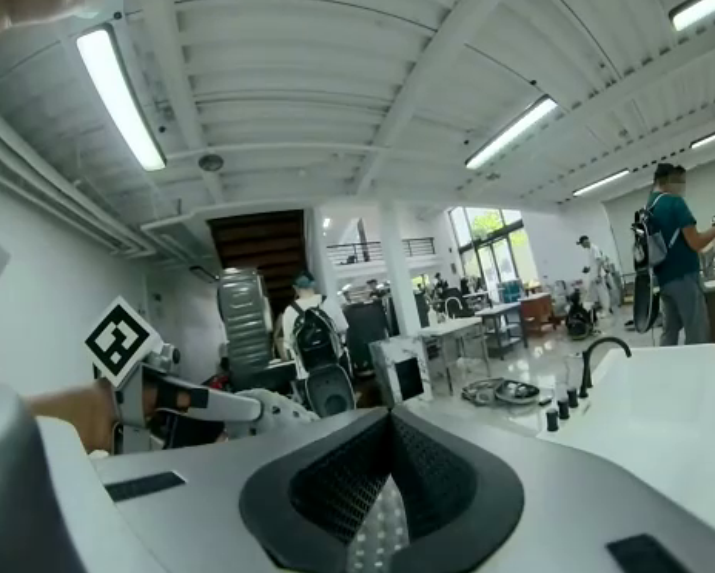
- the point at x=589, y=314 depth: 9ft
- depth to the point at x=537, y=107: 4ft
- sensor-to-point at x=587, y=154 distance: 8ft
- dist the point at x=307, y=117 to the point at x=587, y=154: 14ft
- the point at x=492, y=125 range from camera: 7ft
